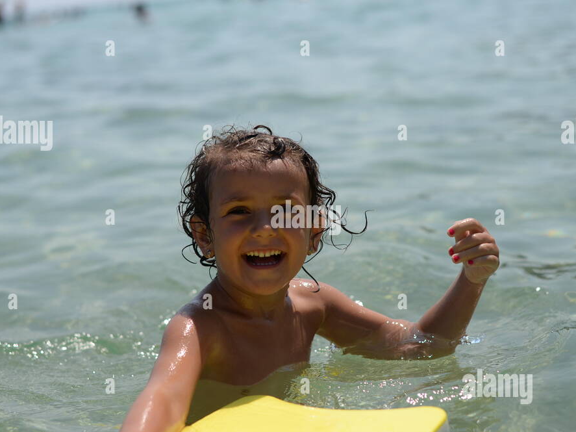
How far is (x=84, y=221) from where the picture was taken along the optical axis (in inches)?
214

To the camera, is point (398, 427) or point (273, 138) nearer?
point (398, 427)

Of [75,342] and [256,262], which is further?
[75,342]

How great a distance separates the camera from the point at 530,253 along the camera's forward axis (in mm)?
4149

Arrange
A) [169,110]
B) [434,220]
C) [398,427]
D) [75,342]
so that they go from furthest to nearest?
[169,110]
[434,220]
[75,342]
[398,427]

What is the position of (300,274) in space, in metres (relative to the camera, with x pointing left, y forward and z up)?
(-0.06, 4.21, -0.30)

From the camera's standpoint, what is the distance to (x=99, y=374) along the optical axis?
3309mm

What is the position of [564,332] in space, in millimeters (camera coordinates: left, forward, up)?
(-1084, 3163, -455)

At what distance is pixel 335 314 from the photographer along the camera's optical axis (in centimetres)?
315

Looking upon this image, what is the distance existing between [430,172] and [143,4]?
2763cm

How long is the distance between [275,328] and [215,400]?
33cm

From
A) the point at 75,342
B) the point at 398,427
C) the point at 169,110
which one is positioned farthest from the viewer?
the point at 169,110

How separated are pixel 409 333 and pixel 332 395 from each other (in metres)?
0.44

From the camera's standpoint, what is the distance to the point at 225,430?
2308 millimetres

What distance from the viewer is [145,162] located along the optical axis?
6867 millimetres

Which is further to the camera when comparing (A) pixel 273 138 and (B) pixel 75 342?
(B) pixel 75 342

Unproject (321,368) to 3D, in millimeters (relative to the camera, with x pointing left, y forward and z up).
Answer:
(-129, 3093, -582)

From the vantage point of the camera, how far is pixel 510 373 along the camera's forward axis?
286cm

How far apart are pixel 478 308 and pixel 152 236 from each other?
2.17m

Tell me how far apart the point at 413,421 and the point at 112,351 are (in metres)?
1.71

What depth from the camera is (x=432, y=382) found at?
2.88 meters

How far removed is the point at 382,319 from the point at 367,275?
3.27 ft

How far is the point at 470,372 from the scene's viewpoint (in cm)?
293
